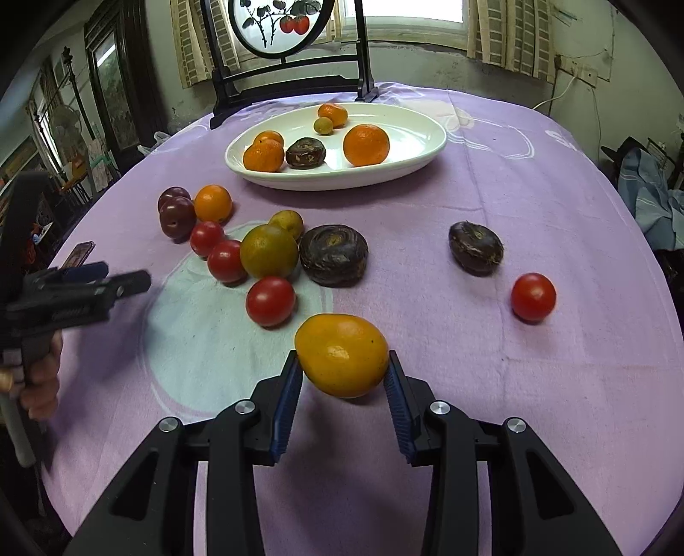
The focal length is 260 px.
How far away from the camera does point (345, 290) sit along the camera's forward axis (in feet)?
0.545

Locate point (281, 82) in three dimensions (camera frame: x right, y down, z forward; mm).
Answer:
(-132, -448, 422)

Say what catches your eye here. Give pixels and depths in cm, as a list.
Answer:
- yellow-orange fruit [342, 355]: 9.9 cm
- white oval plate [334, 182]: 19.6 cm
- greenish fruit [268, 251]: 15.0 cm
- red tomato [270, 300]: 14.1 cm
- dark wrinkled fruit [334, 255]: 15.5 cm

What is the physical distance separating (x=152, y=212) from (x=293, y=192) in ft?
0.664

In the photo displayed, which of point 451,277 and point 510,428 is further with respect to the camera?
point 451,277

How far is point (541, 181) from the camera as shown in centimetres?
22.0

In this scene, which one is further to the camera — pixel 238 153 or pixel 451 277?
pixel 238 153

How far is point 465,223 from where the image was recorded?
168 millimetres

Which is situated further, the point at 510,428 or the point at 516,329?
the point at 516,329

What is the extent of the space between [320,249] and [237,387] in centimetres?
9.6

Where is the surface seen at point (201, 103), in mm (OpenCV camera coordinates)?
(-793, -1050, 1034)

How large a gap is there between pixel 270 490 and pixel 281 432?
0.063m

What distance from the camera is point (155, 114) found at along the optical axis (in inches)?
39.29

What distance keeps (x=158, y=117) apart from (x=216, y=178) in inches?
59.79

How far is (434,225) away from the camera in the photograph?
0.643 feet

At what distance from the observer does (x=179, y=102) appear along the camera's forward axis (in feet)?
3.382

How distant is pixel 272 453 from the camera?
0.202ft

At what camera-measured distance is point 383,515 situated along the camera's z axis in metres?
0.087
